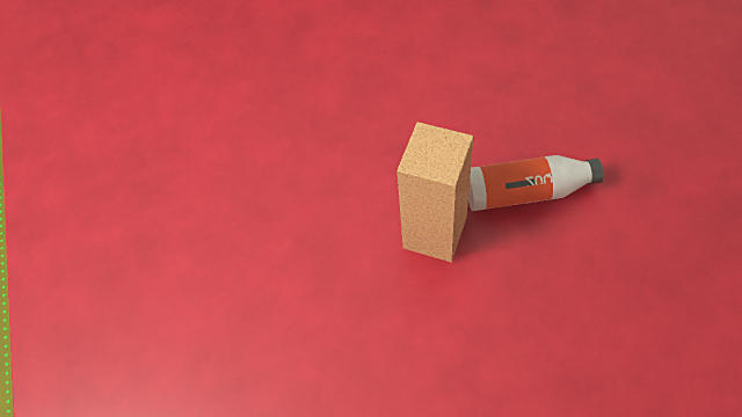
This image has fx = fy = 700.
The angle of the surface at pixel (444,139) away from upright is 90°.
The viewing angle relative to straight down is 31°.
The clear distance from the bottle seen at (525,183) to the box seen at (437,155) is 7 mm.
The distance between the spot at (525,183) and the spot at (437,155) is 165 mm.
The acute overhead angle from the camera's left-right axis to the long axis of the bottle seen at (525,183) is 7°.
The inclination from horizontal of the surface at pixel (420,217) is 90°.
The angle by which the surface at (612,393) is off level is 0°.
